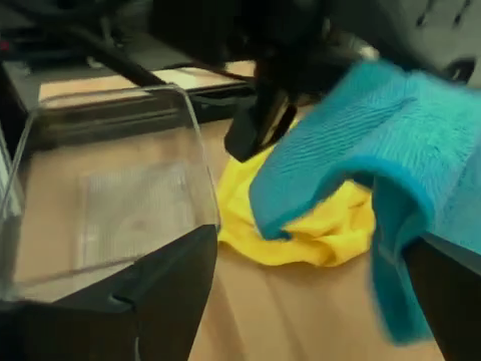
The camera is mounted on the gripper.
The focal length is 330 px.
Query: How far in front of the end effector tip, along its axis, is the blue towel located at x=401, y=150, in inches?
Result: 0.3
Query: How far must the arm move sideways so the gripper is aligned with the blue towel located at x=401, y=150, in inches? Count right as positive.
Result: +1.1
